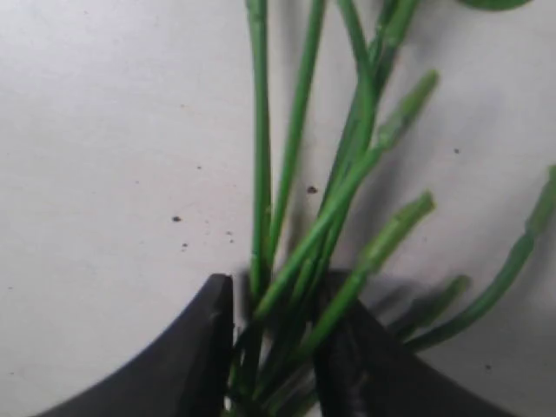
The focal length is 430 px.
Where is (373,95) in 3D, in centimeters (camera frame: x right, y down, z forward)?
(2.1, -2.1, 9.4)

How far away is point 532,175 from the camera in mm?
98

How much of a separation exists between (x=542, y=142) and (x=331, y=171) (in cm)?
4.6

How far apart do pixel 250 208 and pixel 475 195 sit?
5.4cm

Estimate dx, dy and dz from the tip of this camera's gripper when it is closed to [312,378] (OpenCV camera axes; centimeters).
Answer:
(1.1, 2.2, 0.4)

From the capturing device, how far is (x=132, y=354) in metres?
0.13

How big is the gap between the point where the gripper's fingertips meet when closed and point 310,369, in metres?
0.02

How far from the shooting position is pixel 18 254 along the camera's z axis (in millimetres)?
126

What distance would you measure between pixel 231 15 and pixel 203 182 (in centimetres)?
4.0

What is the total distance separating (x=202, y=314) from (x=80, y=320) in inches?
2.41

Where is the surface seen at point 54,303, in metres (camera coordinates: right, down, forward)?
(-0.067, 0.034, 0.131)

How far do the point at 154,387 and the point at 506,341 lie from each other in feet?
0.31

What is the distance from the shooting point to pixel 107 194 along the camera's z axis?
0.376 ft

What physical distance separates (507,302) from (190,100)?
0.10 meters

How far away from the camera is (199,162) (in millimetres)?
108

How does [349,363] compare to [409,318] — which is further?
[409,318]

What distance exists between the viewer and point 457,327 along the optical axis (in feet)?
0.37

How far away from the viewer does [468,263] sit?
0.353 ft

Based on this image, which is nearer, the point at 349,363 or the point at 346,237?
the point at 349,363

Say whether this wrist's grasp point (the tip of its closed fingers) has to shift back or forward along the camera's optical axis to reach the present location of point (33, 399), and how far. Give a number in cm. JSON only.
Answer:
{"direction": "forward", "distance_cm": 2.9}

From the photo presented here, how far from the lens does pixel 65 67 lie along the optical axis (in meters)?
0.10

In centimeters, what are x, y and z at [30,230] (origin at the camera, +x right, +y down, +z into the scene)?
(-7.0, 1.1, 12.2)

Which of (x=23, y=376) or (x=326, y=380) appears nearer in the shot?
(x=326, y=380)

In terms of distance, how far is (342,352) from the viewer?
0.08m

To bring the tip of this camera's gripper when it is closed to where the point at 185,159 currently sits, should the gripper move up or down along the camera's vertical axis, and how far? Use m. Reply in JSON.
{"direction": "up", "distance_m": 0.040}
